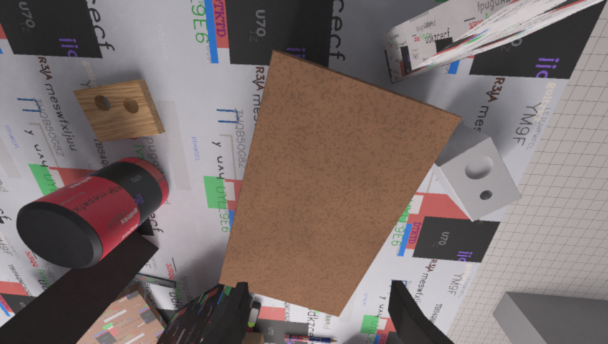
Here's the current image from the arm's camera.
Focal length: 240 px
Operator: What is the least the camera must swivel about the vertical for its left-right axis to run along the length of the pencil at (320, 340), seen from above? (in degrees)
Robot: 0°.
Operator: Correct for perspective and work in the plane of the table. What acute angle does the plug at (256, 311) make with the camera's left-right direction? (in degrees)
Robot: 74°.
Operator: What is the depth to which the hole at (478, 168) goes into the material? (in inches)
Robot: 0.2 inches.
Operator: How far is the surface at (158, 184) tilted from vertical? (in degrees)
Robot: 0°.
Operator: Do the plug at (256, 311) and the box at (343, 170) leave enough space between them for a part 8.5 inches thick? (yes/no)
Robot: No.
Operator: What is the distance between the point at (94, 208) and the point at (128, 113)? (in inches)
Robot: 4.2 inches.
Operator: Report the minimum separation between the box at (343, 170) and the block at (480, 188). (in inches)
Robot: 0.6 inches.
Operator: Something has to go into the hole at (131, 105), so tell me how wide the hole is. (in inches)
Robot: 0.7 inches.
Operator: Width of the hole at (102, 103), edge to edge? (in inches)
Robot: 0.7 inches.
